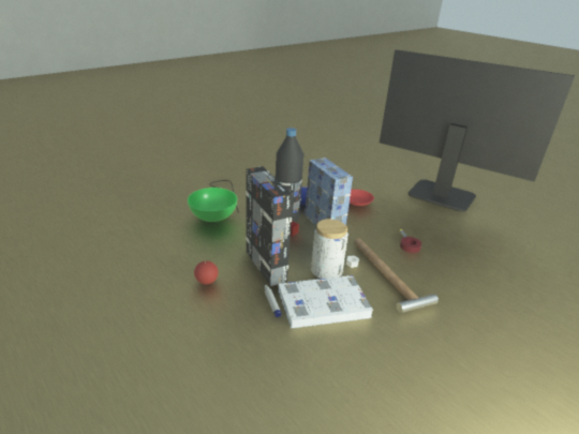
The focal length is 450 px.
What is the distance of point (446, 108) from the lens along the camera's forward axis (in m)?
1.612

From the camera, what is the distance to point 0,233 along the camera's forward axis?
1.379m

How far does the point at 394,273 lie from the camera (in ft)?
4.161

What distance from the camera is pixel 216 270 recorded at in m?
1.205

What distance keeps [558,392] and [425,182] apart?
3.240ft

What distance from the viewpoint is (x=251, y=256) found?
1.326m

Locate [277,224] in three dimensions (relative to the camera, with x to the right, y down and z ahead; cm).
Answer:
(-3.1, 1.9, 113.4)

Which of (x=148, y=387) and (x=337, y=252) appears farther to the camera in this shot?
(x=337, y=252)

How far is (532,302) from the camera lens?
48.57 inches

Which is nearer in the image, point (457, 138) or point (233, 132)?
point (457, 138)

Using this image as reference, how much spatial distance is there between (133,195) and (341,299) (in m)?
0.894

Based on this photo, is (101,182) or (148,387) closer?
(148,387)

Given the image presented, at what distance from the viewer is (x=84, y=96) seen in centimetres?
263.4

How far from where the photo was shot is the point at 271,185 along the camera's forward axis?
114.5 cm

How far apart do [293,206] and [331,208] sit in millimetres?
146

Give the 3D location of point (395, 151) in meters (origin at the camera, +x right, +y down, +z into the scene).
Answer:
(0.485, -0.300, 2.119)

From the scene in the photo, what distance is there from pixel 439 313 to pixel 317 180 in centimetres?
54.0
